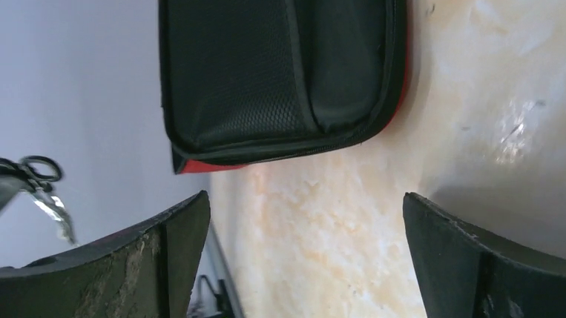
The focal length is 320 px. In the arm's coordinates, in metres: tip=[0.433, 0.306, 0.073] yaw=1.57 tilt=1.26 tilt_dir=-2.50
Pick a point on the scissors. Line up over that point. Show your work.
Scissors: at (22, 177)
Where the gripper would land: (394, 192)
Gap right in the image ~ -0.288 m
Gap up in the image ~ -0.006 m (as if seen from straight overhead; perspective puts the point's pixel above the landing spot)
Image right, in the arm's axes = (cos(yaw), sin(yaw)) = (cos(1.57), sin(1.57)) = (0.001, 1.000)
Image up, in the arm's axes = (-sin(yaw), cos(yaw)) = (-1.000, 0.001)
Move = gap right * image right + gap up * image up = -0.288 * (0.001, 1.000) + (-0.006) * (-1.000, 0.001) = (0.006, -0.288) m
Target = tip + move = (0.433, 0.306) + (0.006, -0.288) = (0.439, 0.018) m
Length of the move = sqrt(0.006**2 + (-0.288)**2) = 0.288 m
Lined up to begin with (within 0.02 m)? 0.288 >= 0.02, so no
